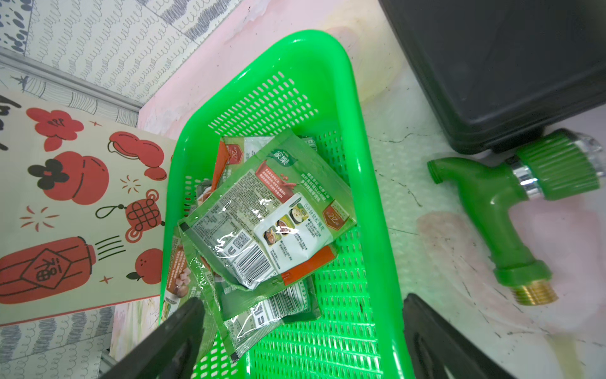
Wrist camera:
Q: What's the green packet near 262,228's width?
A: Approximately 6.1 in
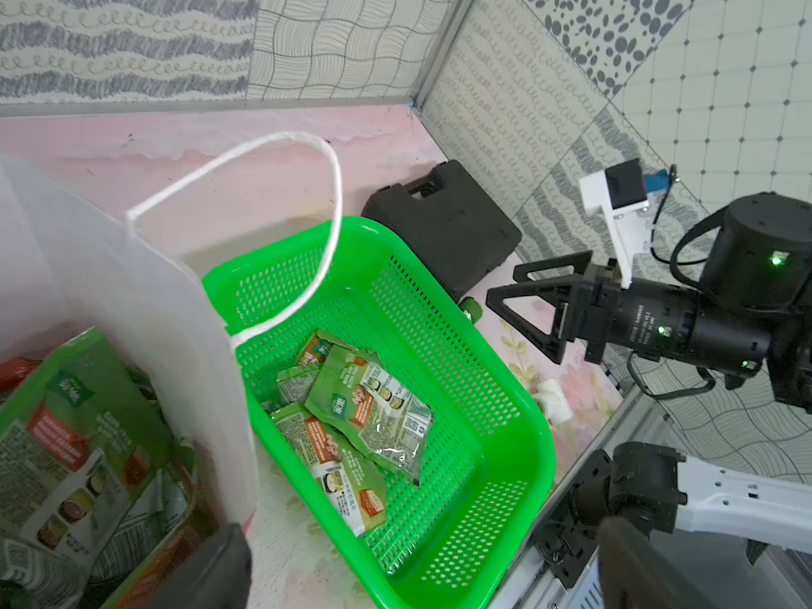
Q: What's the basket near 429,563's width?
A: Approximately 13.9 in
